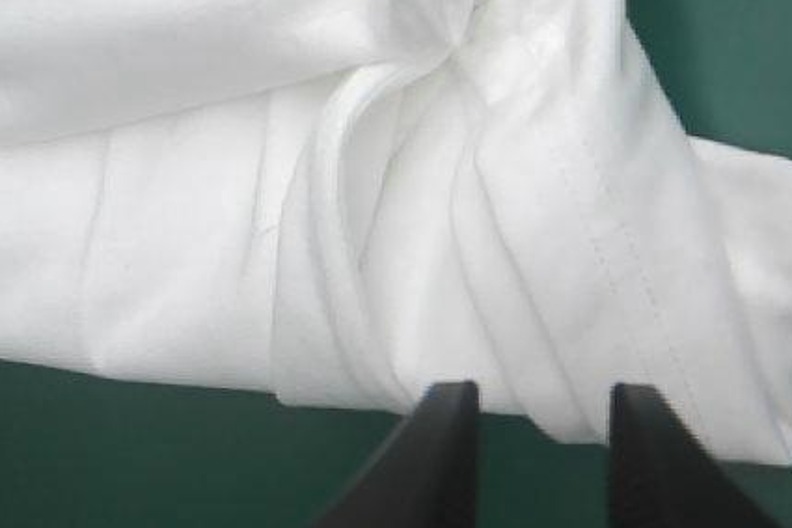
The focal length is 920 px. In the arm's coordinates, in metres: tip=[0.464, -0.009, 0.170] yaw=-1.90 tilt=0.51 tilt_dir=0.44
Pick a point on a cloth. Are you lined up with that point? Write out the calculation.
Cloth: pixel (196, 17)
Where the gripper would land: (646, 375)
Offset right in the picture ~ -0.100 m
Offset up in the picture ~ 0.072 m
Picture right, in the arm's axes = (cos(yaw), sin(yaw)) = (cos(-1.90), sin(-1.90)) = (-0.323, -0.946)
Picture up, in the arm's axes = (-sin(yaw), cos(yaw)) = (0.946, -0.323)
Move = offset right * picture right + offset up * picture up = -0.100 * (-0.323, -0.946) + 0.072 * (0.946, -0.323) = (0.100, 0.071) m
New position = tip + move = (0.464, -0.009) + (0.100, 0.071) = (0.564, 0.062) m
Distance to move = sqrt(0.100**2 + 0.071**2) = 0.123 m
Lined up (within 0.02 m)? 0.123 >= 0.02, so no
